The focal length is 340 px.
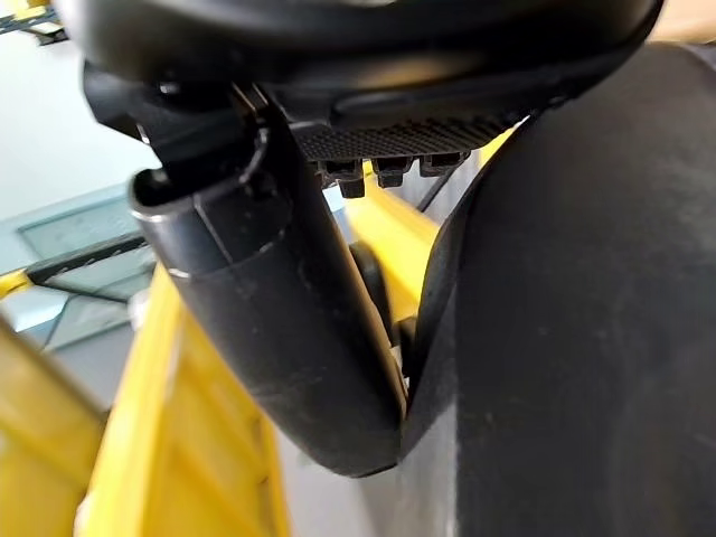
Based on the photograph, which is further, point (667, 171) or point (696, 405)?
point (667, 171)

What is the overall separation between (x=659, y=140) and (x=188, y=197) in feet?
0.36

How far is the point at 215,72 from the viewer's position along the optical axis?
0.04m

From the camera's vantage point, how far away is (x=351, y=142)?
0.223 ft

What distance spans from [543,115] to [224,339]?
0.10 meters

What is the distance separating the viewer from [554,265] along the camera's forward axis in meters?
0.07

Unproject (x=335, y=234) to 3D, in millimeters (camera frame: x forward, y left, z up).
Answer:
(65, 4, 9)

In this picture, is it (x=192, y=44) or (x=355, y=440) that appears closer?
(x=192, y=44)

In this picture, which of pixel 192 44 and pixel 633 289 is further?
pixel 633 289

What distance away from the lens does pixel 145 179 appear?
53 millimetres

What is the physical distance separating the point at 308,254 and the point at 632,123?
0.10m

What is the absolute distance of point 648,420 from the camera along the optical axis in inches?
1.94

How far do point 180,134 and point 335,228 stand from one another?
2.9 centimetres

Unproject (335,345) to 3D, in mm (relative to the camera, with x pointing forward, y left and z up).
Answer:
(68, 4, -13)

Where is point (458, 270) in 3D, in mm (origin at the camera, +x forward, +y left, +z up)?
(73, -22, 2)

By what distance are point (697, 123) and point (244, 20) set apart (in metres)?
0.11

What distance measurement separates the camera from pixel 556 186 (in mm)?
81

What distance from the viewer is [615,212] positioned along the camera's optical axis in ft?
0.24

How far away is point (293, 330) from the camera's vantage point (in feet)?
0.21

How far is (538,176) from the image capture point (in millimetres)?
84

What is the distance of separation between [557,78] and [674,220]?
4.7 centimetres
